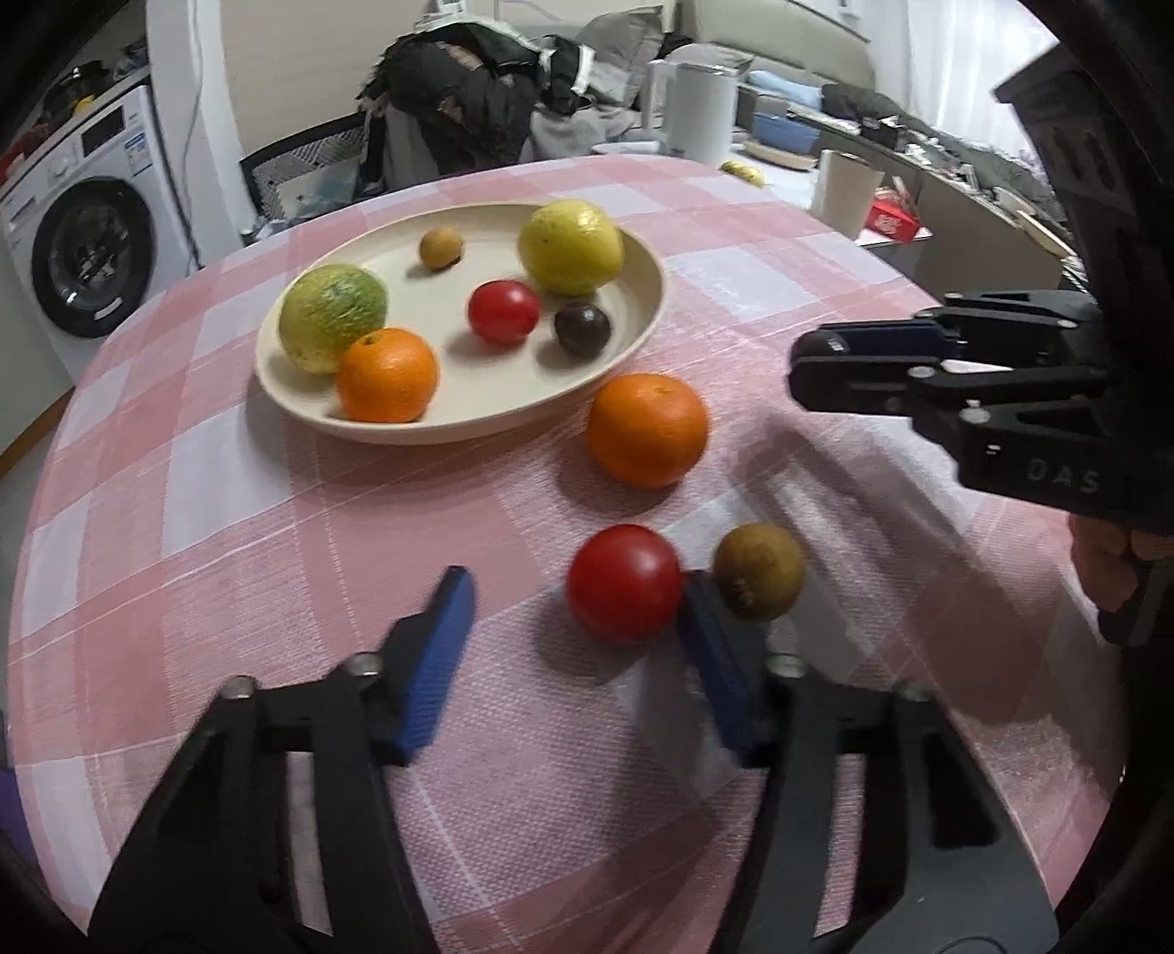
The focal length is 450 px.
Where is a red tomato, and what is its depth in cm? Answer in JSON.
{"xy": [625, 581], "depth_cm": 10.4}
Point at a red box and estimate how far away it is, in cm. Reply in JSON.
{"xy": [890, 220], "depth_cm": 56.0}
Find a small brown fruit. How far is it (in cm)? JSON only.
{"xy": [760, 564], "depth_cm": 10.8}
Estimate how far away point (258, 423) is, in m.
0.170
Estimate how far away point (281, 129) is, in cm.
102.8
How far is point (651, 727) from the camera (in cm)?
10.3
